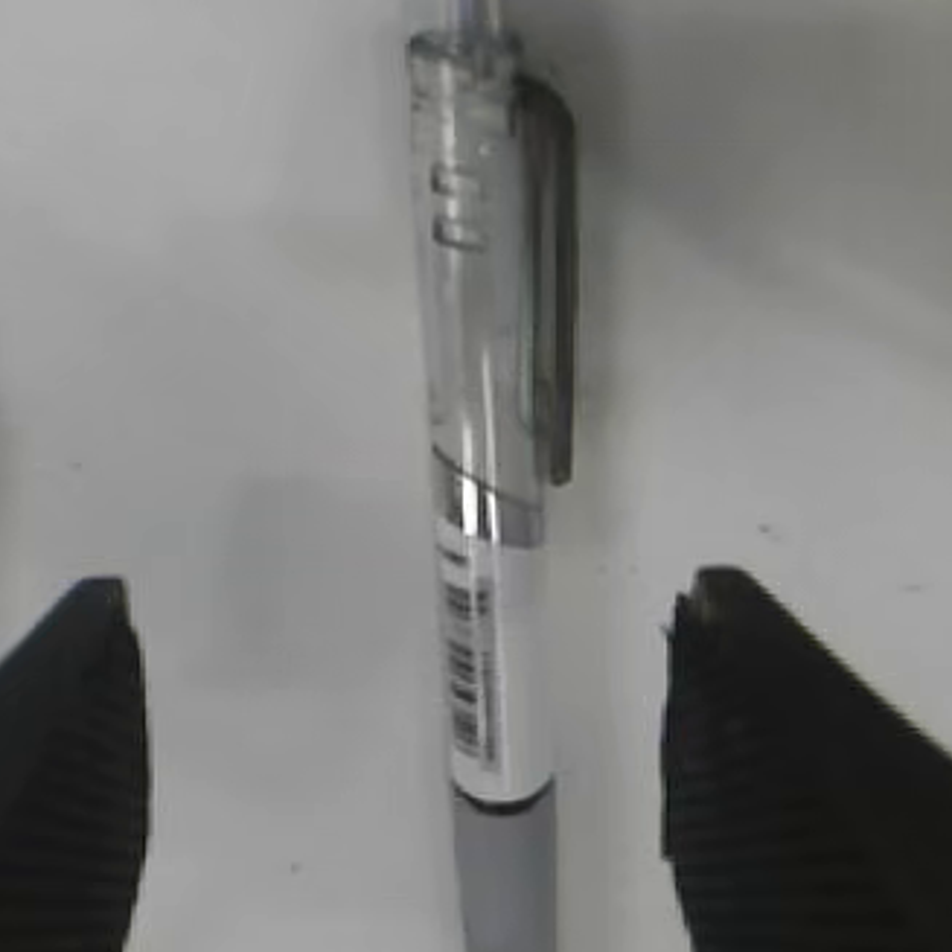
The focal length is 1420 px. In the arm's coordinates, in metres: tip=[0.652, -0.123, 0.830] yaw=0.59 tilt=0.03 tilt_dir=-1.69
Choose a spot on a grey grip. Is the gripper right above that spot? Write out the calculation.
Grey grip: pixel (508, 851)
Where the gripper would land: (401, 420)
Offset right in the image ~ 0.012 m
Offset up in the image ~ -0.047 m
Image right, in the arm's axes = (cos(yaw), sin(yaw)) = (cos(0.59), sin(0.59)) = (0.831, 0.556)
Image up, in the arm's axes = (-sin(yaw), cos(yaw)) = (-0.556, 0.831)
Move = offset right * image right + offset up * image up = 0.012 * (0.831, 0.556) + (-0.047) * (-0.556, 0.831) = (0.036, -0.032) m
Target = tip + move = (0.652, -0.123) + (0.036, -0.032) = (0.688, -0.155) m
Length of the move = sqrt(0.036**2 + (-0.032)**2) = 0.048 m
Lined up (within 0.02 m)? 0.048 >= 0.02, so no
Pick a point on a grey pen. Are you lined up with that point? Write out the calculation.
Grey pen: pixel (496, 138)
Where the gripper would land: (401, 420)
Offset right in the image ~ 0.008 m
Offset up in the image ~ 0.033 m
Image right, in the arm's axes = (cos(yaw), sin(yaw)) = (cos(0.59), sin(0.59)) = (0.831, 0.556)
Image up, in the arm's axes = (-sin(yaw), cos(yaw)) = (-0.556, 0.831)
Move = offset right * image right + offset up * image up = 0.008 * (0.831, 0.556) + 0.033 * (-0.556, 0.831) = (-0.012, 0.032) m
Target = tip + move = (0.652, -0.123) + (-0.012, 0.032) = (0.640, -0.091) m
Length of the move = sqrt((-0.012)**2 + 0.032**2) = 0.034 m
Lined up (within 0.02 m)? 0.034 >= 0.02, so no
